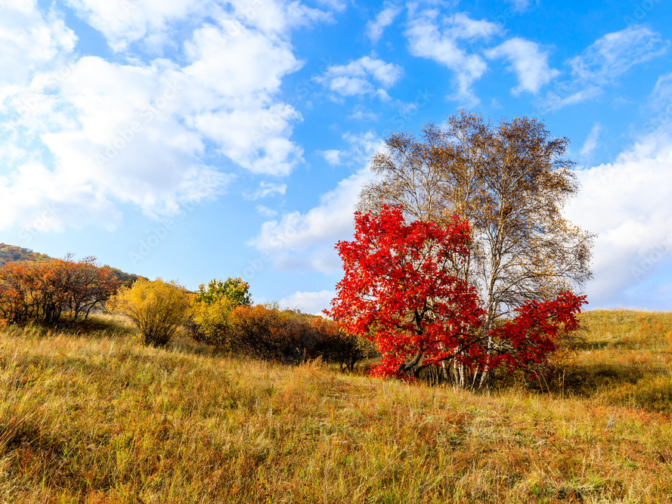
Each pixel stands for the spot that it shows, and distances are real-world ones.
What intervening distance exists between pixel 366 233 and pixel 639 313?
28.1 metres

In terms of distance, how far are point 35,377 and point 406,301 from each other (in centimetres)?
840

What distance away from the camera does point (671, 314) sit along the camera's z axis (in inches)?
975

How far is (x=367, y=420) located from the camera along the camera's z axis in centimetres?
558

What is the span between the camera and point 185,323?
79.2 feet

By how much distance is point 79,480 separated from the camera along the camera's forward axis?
355 centimetres

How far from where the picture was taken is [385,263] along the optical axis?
978 cm

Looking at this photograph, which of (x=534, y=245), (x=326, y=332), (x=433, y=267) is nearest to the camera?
(x=433, y=267)

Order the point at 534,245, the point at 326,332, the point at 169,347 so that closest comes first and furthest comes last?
the point at 534,245
the point at 169,347
the point at 326,332

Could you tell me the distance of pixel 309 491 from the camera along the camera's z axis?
11.5ft

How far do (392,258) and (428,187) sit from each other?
5963mm

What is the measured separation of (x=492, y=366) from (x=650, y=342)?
53.5 feet

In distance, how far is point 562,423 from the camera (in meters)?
5.93

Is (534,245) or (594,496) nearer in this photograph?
(594,496)

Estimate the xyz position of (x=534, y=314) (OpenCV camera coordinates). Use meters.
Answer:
(5.86, 1.86, 9.80)

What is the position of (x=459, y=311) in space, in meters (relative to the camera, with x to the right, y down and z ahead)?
(3.69, 1.78, 9.86)

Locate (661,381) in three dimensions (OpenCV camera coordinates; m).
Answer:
(13.28, 5.27, 13.47)

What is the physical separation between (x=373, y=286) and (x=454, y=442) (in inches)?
212

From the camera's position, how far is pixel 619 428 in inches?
237

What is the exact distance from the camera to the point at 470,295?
32.2ft

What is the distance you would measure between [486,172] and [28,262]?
2307 cm

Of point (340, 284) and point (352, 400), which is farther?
point (340, 284)
